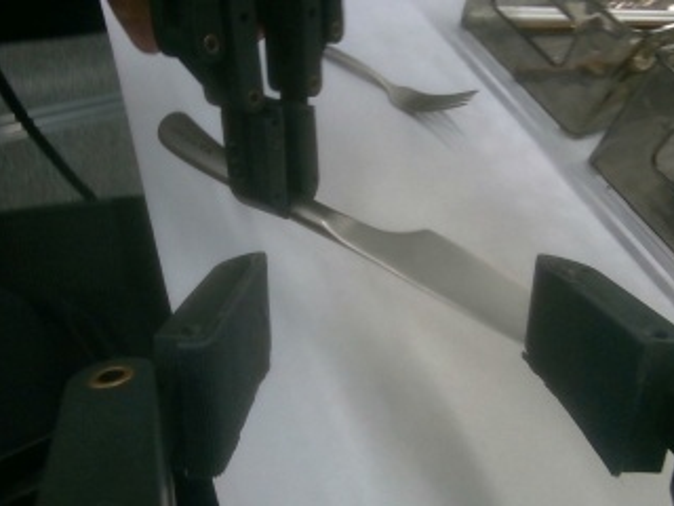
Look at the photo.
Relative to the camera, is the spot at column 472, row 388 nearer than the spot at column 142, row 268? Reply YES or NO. YES
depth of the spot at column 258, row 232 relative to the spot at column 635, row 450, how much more 17.9 centimetres
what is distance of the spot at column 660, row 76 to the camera 22.5 centimetres
